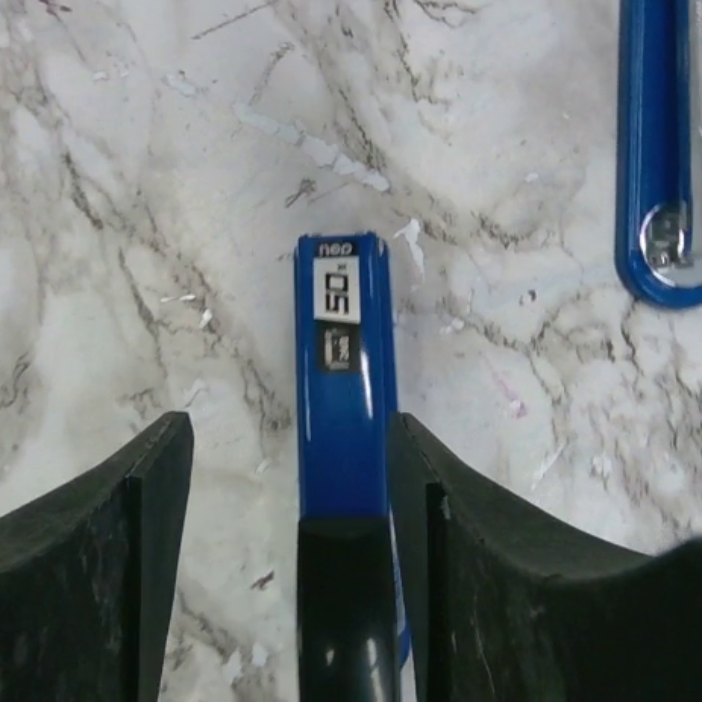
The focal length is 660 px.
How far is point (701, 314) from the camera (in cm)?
21.5
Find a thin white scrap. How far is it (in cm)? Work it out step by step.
Position in the image: (319, 149)
Edges: (235, 103), (386, 190)
Apparent span = sqrt((386 - 235)**2 + (190 - 103)**2) = 174 px
Physical span ~ 6.1 cm
Depth = focal length * physical span / apparent span = 660 * 6.1 / 174 = 23.1 cm
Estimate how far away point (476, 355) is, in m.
0.222
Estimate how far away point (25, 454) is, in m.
0.239
